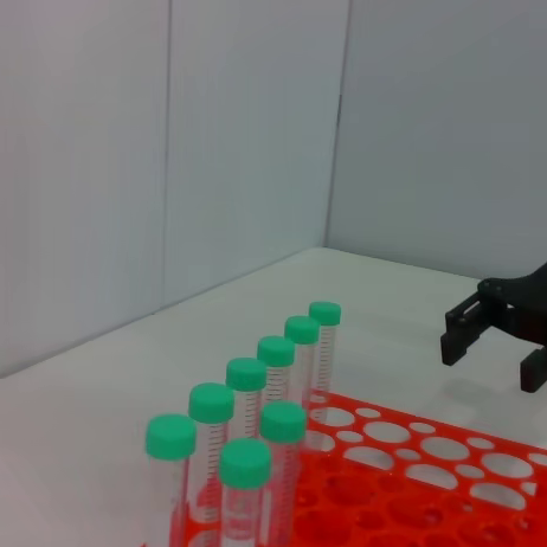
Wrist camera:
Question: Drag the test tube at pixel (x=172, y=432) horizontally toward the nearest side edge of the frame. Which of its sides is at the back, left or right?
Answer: Right.

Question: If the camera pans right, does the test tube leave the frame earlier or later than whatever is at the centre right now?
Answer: Earlier.

